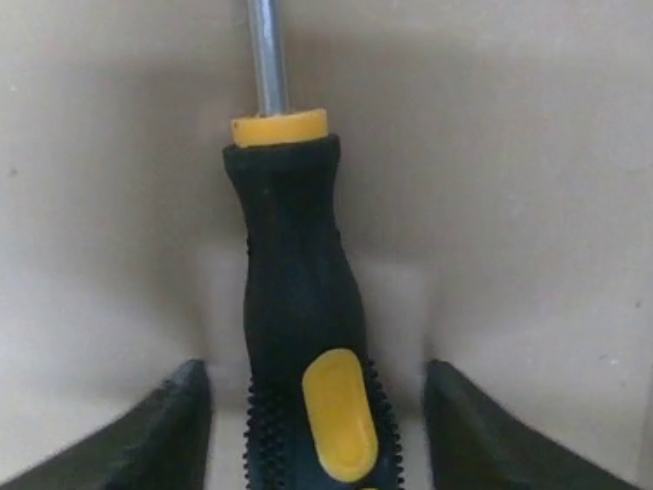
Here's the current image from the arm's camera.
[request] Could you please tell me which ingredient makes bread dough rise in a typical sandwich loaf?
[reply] Yeast.
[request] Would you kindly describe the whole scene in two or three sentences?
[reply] A screwdriver lies on a plain beige-grey surface, with its metal shaft pointing towards the top of the picture and its textured black and yellow handle reaching the bottom edge. Two dark, blurry gripper fingers come in from the lower corners, one on each side of the handle. Soft shadows fall across the surface.
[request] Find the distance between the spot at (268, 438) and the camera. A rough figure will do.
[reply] 0.13 m
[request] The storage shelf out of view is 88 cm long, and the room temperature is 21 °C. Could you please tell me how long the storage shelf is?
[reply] The storage shelf is 88 cm long.
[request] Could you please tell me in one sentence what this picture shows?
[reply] A screwdriver with a black and yellow handle lies on a plain, pale surface between two dark gripper fingers.
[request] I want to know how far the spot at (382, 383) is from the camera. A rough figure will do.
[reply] 0.16 m
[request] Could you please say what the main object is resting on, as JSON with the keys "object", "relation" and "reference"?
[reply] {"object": "screwdriver", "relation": "on", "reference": "pale flat surface"}
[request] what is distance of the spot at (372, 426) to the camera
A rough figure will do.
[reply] 0.14 m
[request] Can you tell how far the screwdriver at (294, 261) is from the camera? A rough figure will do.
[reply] 0.13 m
